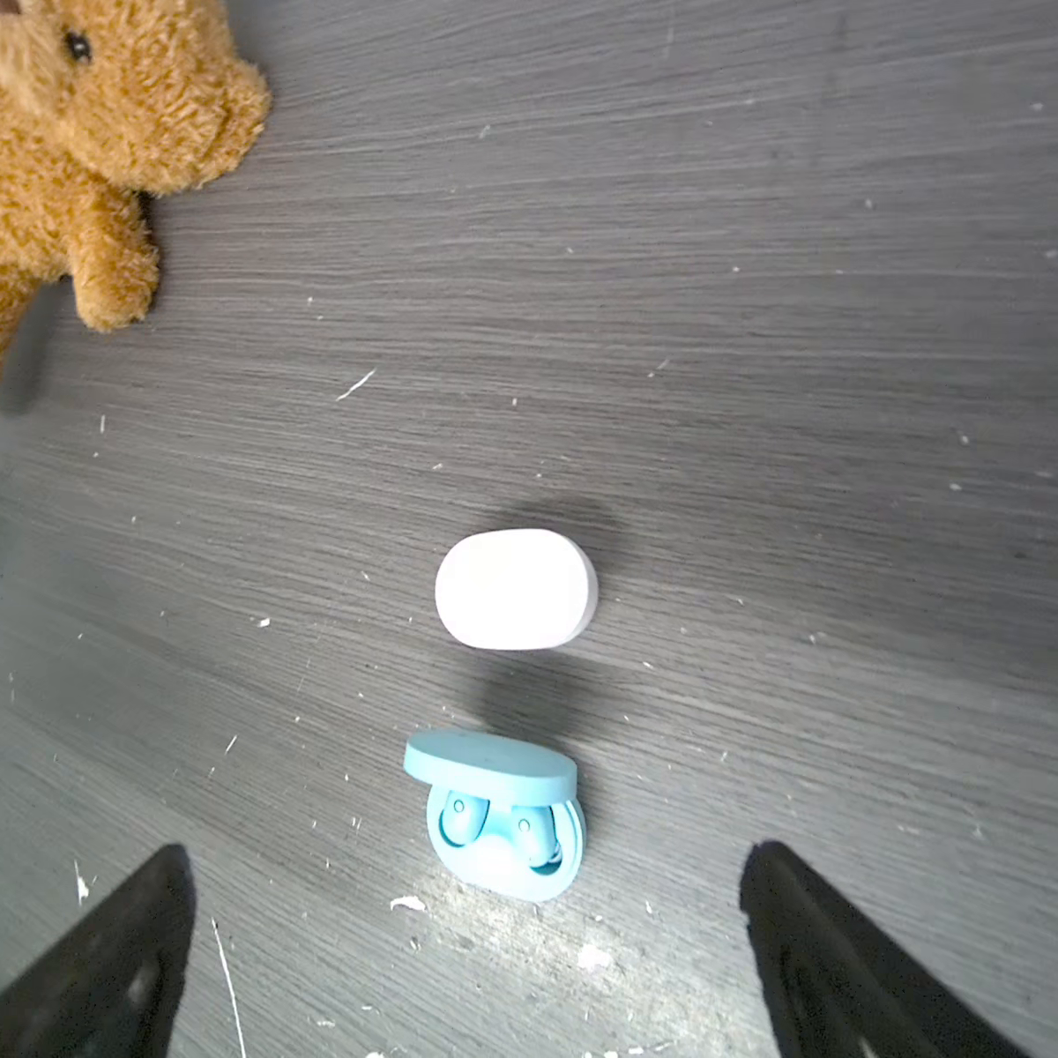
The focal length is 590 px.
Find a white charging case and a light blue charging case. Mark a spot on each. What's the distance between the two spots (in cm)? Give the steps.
White charging case: at (515, 589), depth ≈ 21.1 cm
Light blue charging case: at (504, 853), depth ≈ 20.2 cm
Difference across the image ≈ 8.3 cm
Depth difference = 21.1 − 20.2 = 0.9 cm
Total distance = √(difference across the image² + depth difference²) = √(8.3² + 0.9²) = 8.3 cm
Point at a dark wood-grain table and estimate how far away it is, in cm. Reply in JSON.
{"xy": [947, 367], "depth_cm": 18.9}
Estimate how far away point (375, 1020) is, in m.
0.240
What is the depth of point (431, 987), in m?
0.232
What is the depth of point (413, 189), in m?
0.287
